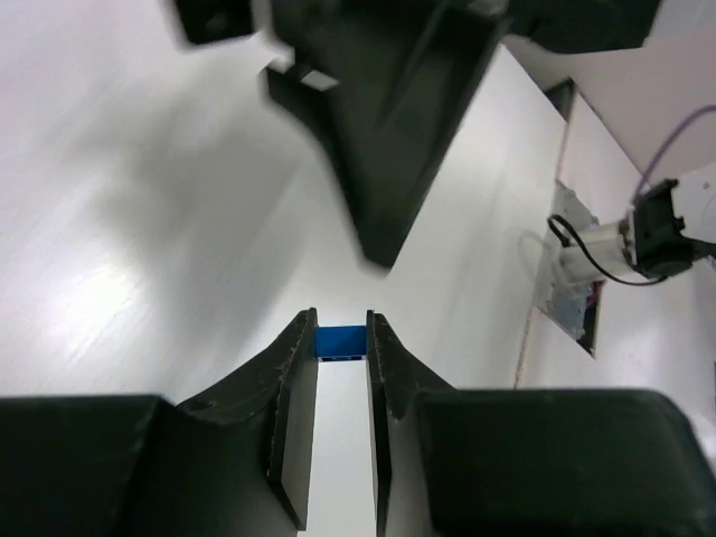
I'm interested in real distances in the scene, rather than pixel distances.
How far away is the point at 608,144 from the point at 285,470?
79.9 centimetres

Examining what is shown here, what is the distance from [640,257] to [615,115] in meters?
0.363

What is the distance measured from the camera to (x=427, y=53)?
153 millimetres

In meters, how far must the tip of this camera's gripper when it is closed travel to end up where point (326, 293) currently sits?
0.200

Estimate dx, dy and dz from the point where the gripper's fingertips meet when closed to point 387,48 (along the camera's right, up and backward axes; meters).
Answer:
(0.016, 0.097, -0.005)

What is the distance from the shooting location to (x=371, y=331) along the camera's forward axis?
0.403 ft

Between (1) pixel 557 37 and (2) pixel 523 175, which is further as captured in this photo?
(2) pixel 523 175

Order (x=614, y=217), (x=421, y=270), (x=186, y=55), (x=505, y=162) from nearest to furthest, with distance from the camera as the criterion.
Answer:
(x=186, y=55), (x=421, y=270), (x=505, y=162), (x=614, y=217)

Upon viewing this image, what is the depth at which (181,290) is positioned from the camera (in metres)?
0.285

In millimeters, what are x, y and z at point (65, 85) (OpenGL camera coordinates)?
(-185, 114, -270)

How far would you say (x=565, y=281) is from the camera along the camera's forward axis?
1.807 ft

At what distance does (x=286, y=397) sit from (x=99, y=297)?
22.3cm

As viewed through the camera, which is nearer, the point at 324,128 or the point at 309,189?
the point at 324,128

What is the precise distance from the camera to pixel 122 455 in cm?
3.4

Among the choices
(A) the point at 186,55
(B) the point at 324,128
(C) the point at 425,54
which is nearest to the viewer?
(C) the point at 425,54

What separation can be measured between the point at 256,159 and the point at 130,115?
0.089 m

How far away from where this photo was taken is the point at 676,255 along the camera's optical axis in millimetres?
432

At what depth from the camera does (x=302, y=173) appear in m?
0.359

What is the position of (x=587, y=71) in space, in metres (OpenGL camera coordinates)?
(0.346, 0.304, -0.666)

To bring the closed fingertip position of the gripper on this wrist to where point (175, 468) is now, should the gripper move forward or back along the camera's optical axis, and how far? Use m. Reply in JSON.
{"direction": "back", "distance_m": 0.106}

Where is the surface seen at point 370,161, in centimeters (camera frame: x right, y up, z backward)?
(0.3, 3.7, -15.1)

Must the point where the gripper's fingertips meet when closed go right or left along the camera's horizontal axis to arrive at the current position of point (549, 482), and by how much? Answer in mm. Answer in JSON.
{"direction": "right", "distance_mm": 20}

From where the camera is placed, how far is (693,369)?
73.2 centimetres

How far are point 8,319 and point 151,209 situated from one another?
99 mm

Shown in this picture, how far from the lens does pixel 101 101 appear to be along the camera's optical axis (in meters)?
0.280

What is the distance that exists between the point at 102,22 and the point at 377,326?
303mm
